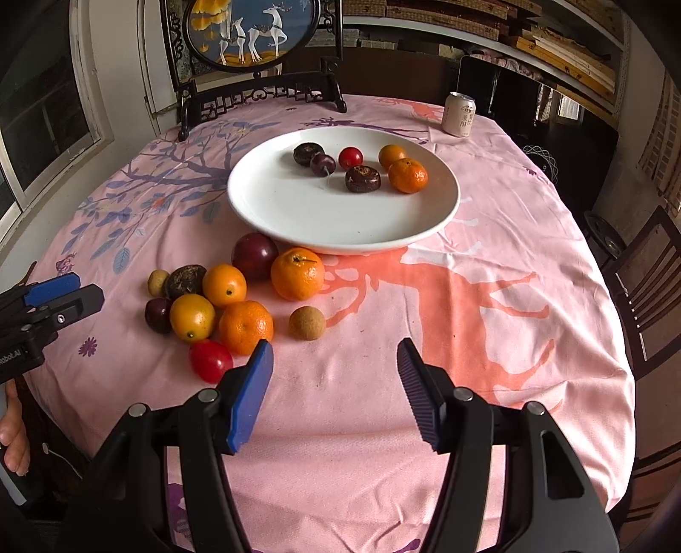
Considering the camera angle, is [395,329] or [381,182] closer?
[395,329]

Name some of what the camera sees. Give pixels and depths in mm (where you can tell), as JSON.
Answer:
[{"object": "wooden chair", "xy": [646, 280]}, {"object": "tangerine", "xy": [407, 175], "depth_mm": 258}, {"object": "red tomato", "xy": [210, 361], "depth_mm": 147}, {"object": "drink can", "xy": [459, 115], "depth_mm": 402}, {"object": "white plate", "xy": [298, 221], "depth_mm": 251}, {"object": "dark stand", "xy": [255, 89], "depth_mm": 473}]

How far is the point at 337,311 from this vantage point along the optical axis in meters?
0.197

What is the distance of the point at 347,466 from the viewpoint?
0.402ft

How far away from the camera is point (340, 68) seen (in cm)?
93.1

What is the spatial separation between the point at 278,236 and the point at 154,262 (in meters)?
0.149

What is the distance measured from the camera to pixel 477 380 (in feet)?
0.519

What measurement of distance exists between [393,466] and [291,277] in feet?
0.464

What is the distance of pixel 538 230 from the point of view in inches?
9.95

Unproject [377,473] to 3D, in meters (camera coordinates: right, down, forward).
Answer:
(0.023, 0.113, 0.120)

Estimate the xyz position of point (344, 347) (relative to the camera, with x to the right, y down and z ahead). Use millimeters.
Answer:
(5, 49, 180)

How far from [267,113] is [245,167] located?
1.113 ft

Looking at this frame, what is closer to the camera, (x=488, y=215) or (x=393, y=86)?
(x=488, y=215)

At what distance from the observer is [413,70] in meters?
0.861

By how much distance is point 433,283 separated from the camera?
212 mm

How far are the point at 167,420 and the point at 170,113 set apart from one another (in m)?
1.732

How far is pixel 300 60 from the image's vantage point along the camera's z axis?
3.111 ft

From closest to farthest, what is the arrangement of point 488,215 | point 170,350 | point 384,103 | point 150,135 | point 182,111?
point 170,350, point 488,215, point 182,111, point 384,103, point 150,135
